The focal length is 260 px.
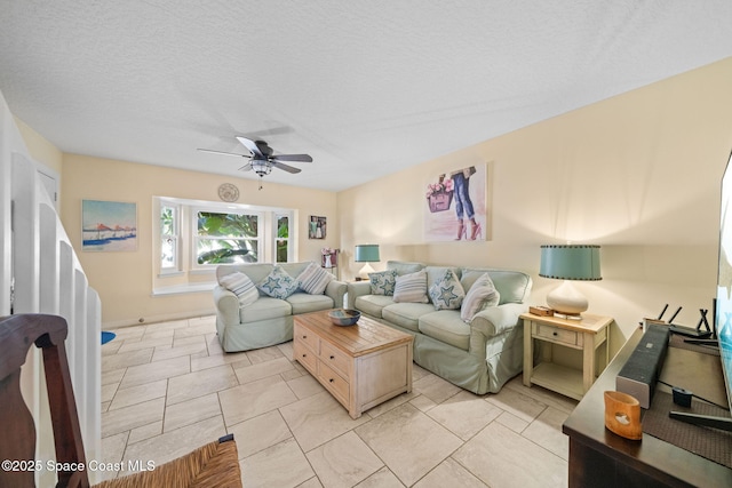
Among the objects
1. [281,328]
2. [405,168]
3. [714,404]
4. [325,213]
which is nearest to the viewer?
[714,404]

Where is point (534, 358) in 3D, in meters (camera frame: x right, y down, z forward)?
(1.60, 1.09, 2.43)

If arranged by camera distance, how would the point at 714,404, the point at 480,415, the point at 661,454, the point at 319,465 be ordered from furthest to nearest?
1. the point at 480,415
2. the point at 319,465
3. the point at 714,404
4. the point at 661,454

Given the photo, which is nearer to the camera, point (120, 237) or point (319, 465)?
point (319, 465)

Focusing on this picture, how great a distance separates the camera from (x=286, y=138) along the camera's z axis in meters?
2.87

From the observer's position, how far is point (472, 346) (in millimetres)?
2012

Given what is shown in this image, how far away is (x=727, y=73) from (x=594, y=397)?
236 cm

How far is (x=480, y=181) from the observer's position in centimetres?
297

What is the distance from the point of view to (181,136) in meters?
2.80

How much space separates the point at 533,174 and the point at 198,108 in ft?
10.4

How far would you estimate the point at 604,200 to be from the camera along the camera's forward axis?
2117 mm

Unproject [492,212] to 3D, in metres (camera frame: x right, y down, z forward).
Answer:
(1.43, -0.36, 2.90)

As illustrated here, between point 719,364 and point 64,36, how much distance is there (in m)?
3.73

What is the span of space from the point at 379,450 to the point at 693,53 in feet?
10.1

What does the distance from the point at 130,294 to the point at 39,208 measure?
3533mm

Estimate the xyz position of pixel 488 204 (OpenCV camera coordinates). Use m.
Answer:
(1.40, -0.46, 2.93)

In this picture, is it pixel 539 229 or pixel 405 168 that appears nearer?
pixel 539 229

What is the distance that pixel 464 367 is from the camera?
6.83 ft

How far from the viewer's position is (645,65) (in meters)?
1.70

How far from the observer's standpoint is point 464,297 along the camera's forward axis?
2504 mm

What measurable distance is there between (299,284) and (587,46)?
11.8 ft

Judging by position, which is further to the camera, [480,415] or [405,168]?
[405,168]

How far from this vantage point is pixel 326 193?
5559mm
